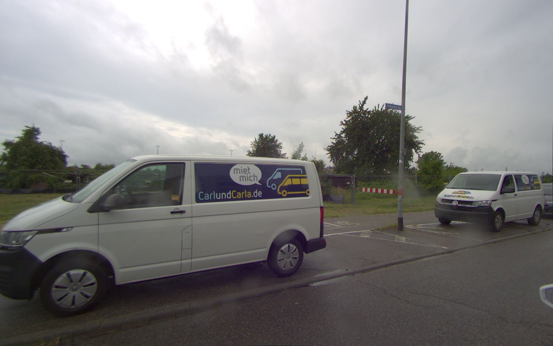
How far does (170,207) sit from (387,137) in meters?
35.8

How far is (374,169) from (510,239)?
29176 millimetres

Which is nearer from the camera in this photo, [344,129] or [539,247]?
[539,247]

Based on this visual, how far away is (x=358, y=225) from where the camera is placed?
933 centimetres

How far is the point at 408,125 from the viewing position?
35.9 meters

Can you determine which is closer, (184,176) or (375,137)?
(184,176)

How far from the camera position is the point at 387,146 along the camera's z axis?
36.9m

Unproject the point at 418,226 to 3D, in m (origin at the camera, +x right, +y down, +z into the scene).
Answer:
(4.67, 1.64, 9.47)

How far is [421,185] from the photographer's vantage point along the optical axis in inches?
1149

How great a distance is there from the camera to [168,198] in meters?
3.92

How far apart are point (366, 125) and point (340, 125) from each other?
3459mm

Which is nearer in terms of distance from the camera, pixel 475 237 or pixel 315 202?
pixel 315 202

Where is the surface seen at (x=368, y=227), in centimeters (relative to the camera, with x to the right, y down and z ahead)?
(281, 158, 886)

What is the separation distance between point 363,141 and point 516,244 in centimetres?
3150

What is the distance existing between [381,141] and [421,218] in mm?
26549

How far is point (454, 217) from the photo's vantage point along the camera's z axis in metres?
9.62

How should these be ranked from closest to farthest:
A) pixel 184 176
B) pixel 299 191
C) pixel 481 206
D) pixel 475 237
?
pixel 184 176 → pixel 299 191 → pixel 475 237 → pixel 481 206

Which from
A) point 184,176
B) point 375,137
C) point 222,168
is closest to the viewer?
point 184,176

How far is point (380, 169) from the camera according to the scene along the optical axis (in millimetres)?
36103

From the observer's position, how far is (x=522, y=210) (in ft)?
33.8

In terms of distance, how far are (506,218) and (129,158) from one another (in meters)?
14.0

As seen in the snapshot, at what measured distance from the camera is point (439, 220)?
10.7 metres

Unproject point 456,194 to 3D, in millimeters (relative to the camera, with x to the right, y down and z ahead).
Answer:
(6054, 629, 9666)
